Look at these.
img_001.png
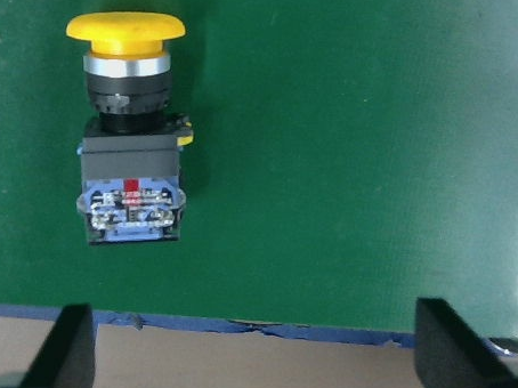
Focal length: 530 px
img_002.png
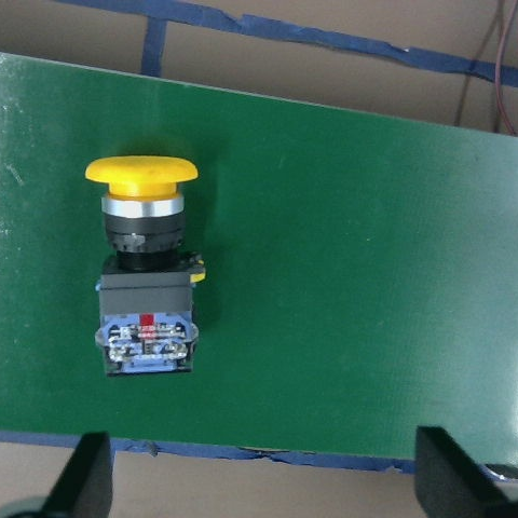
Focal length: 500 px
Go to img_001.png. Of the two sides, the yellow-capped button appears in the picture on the left.
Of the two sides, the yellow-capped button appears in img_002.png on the left.
